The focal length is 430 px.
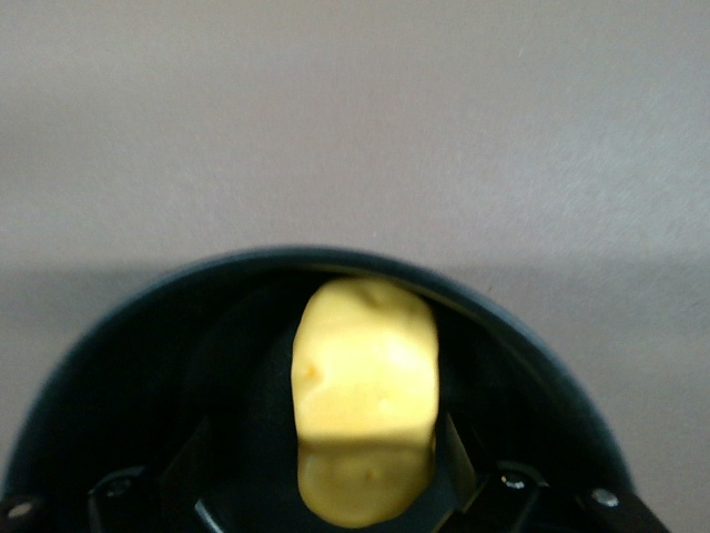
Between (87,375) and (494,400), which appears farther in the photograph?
(494,400)

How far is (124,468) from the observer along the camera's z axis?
0.512ft

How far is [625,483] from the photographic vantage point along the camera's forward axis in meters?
0.125

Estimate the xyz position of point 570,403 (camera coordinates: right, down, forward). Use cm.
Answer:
(6.9, 4.4, 13.8)

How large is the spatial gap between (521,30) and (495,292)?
11.2 centimetres

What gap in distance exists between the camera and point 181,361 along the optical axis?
0.573ft

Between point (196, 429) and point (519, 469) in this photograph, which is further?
point (196, 429)

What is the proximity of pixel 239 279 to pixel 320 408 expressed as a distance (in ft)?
0.181

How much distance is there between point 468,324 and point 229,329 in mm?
98

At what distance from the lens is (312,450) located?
144 mm

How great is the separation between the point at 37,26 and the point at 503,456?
0.278 m

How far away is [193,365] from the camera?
0.179 m

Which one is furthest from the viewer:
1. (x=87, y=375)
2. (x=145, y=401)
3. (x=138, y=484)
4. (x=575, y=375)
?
(x=575, y=375)

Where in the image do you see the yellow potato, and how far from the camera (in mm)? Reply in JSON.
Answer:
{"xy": [364, 383], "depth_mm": 142}

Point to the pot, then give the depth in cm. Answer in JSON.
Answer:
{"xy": [133, 366], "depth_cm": 15.2}

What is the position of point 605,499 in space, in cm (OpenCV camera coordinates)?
(5.5, 5.2, 9.5)

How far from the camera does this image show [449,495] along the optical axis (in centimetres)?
18.3

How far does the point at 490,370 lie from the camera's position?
17.0cm

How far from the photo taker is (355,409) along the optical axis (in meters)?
0.142
